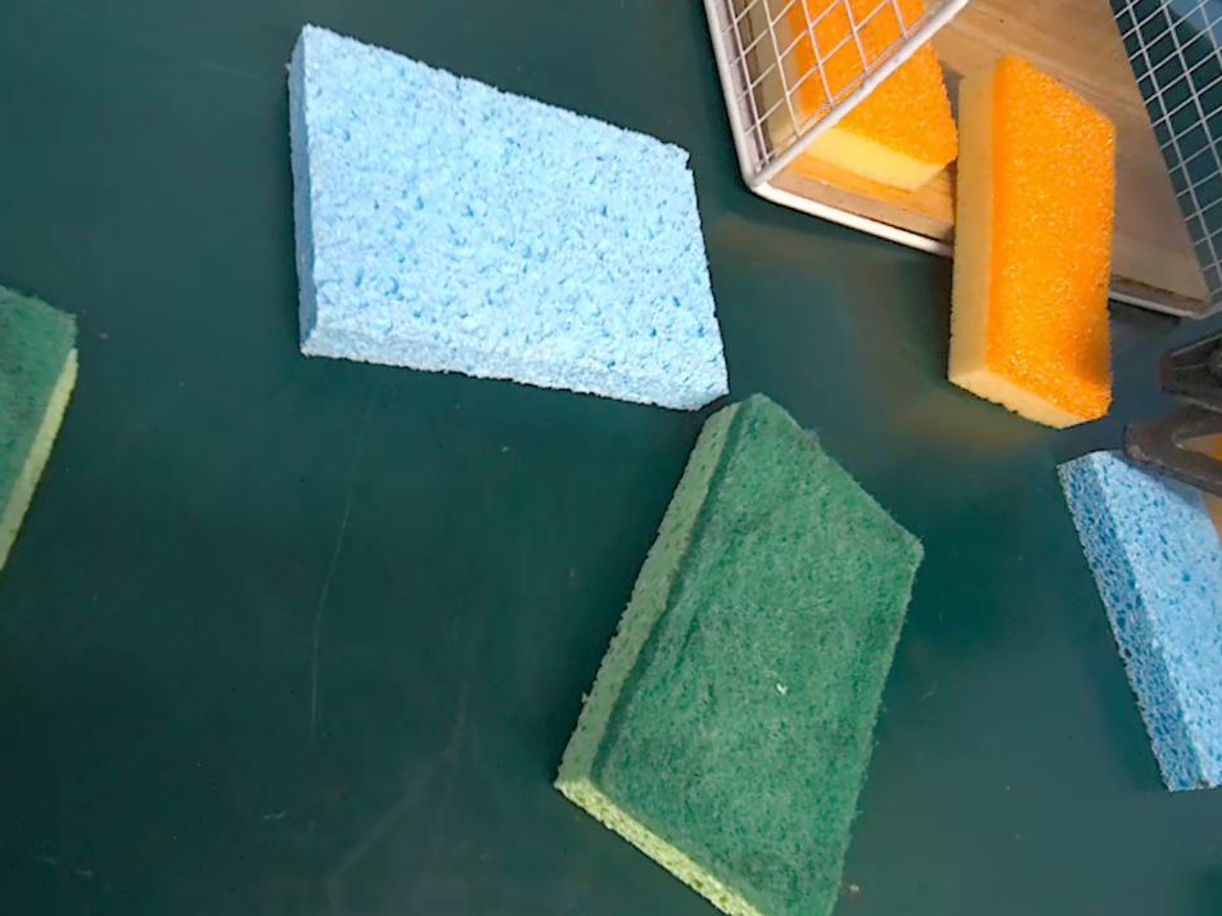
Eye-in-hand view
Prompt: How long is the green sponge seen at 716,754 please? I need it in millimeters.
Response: 109

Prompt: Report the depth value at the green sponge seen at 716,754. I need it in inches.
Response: 7.7

